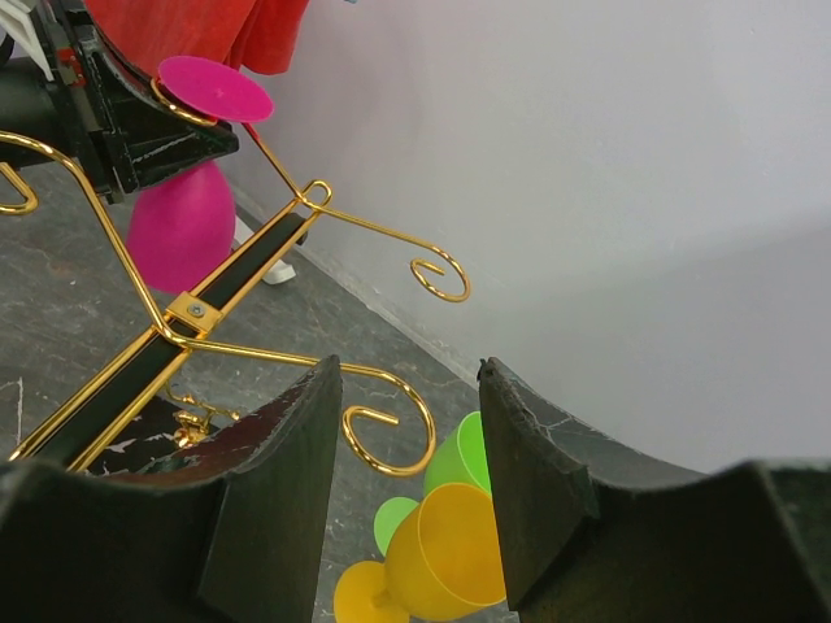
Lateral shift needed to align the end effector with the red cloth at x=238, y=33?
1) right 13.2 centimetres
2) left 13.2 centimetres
2

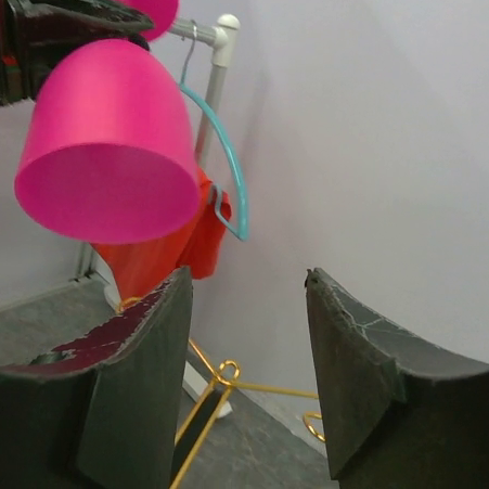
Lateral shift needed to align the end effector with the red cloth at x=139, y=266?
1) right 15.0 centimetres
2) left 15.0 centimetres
2

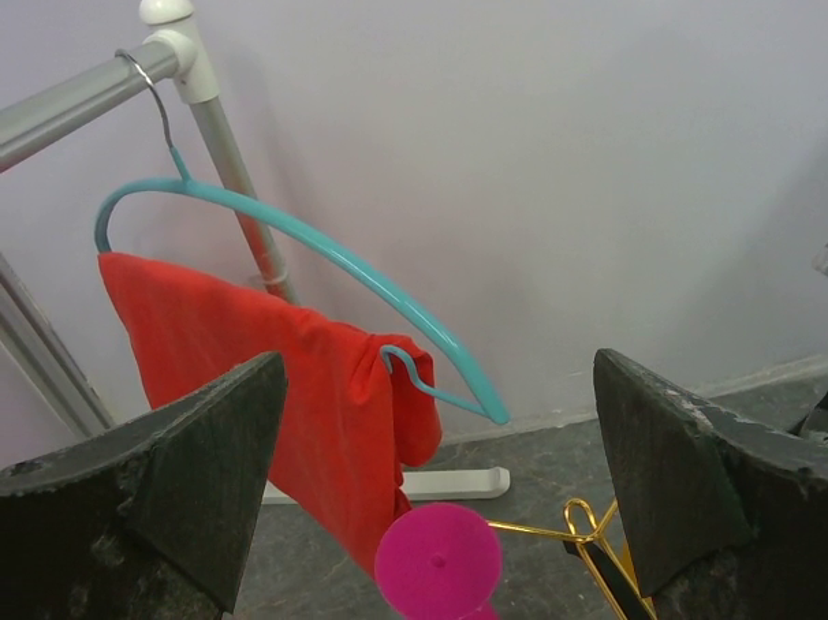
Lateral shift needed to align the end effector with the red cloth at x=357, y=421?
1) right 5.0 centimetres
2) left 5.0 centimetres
2

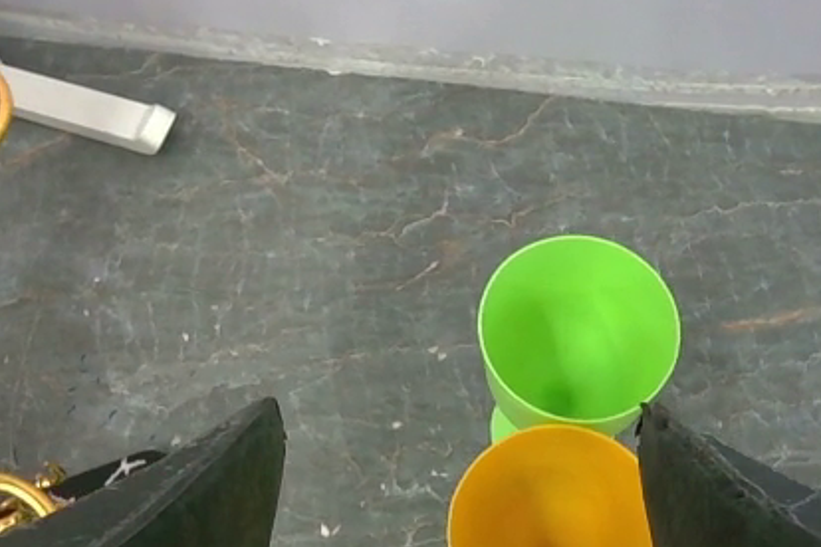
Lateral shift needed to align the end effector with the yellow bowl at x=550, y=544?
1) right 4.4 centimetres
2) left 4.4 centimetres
1

